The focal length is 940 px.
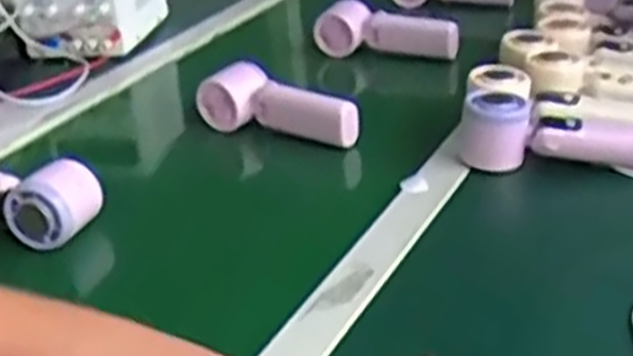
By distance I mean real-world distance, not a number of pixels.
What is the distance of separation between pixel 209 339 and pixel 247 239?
177 millimetres

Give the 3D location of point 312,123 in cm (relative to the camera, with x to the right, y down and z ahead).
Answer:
(-0.4, -5.1, 88.6)

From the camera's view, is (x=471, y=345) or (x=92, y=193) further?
(x=92, y=193)

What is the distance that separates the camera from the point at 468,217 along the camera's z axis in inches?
27.74

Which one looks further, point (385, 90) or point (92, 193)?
point (385, 90)

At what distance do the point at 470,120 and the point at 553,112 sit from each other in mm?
72

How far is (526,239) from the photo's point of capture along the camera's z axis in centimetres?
69.5

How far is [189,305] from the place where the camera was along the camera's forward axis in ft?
3.642

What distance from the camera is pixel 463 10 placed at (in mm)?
1296

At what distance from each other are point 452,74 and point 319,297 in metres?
0.535

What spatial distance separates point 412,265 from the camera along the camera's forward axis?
0.671 meters

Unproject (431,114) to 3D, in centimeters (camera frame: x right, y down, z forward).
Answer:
(14.2, -7.8, 116.3)

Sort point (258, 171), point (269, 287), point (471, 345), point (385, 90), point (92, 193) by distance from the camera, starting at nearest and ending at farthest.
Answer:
point (471, 345) → point (92, 193) → point (258, 171) → point (269, 287) → point (385, 90)

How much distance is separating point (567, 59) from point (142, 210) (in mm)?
510

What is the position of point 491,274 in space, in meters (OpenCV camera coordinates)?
(0.127, 0.070, 0.678)

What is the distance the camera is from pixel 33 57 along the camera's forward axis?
3.859 feet

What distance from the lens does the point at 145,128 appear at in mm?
1214

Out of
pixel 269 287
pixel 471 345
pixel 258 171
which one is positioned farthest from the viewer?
pixel 269 287

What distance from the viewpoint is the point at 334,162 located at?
35.44 inches

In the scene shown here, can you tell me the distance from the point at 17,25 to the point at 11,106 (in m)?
0.186

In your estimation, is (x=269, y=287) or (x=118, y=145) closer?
(x=269, y=287)

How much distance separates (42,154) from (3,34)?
0.179m

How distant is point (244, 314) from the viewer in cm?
109.6
